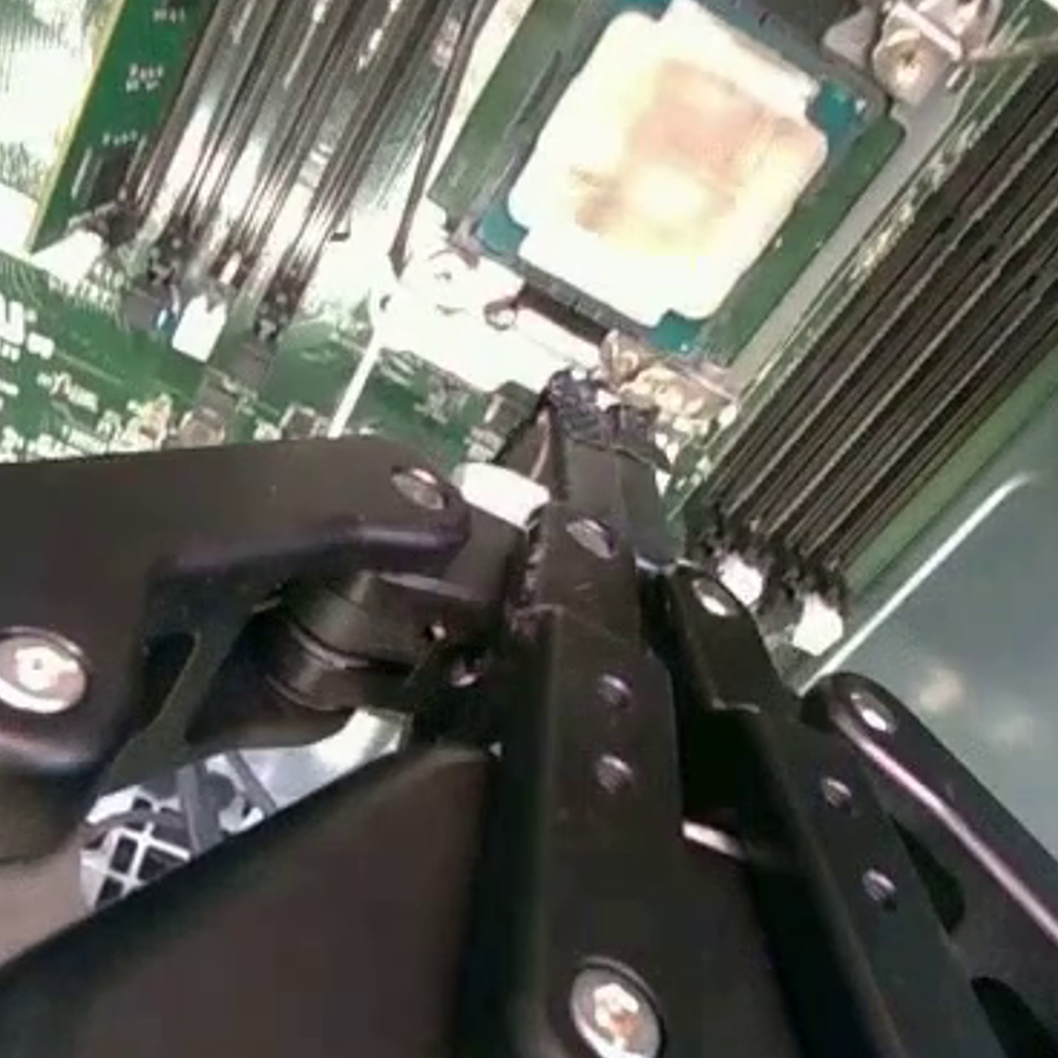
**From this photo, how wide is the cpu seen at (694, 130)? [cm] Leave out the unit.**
4.3

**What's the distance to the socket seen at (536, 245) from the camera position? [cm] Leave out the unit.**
19.9

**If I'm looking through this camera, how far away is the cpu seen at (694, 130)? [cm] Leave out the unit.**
18.7

